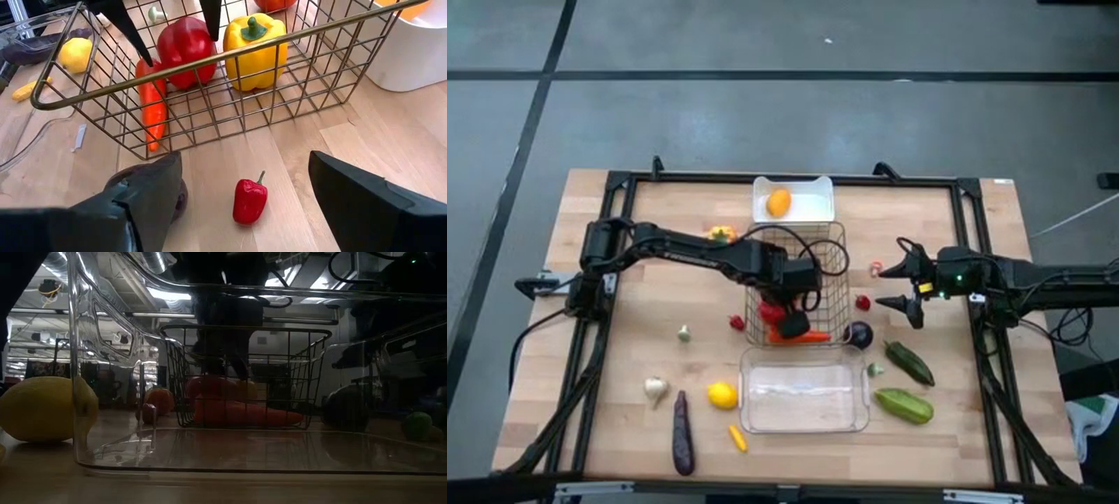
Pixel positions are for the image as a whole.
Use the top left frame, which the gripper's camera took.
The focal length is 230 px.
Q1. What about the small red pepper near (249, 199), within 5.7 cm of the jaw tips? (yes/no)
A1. no

